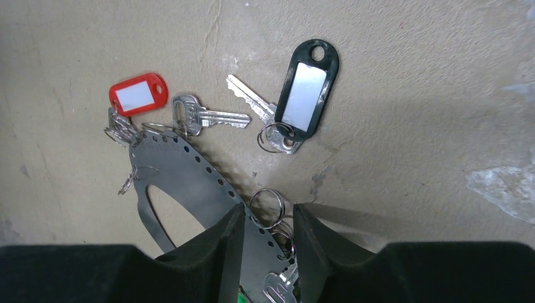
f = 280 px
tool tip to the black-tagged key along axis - 1.1 inches.
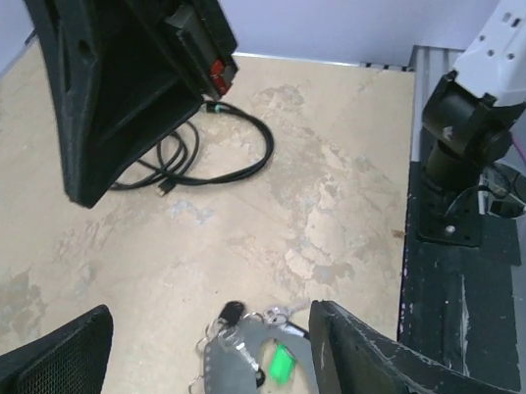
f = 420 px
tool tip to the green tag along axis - 4.3 inches.
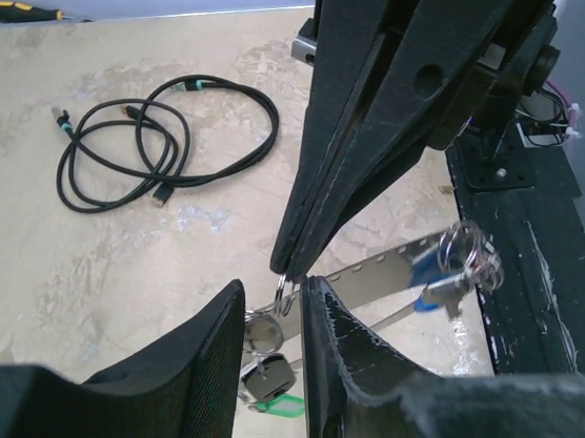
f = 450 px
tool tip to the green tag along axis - 1.7 inches.
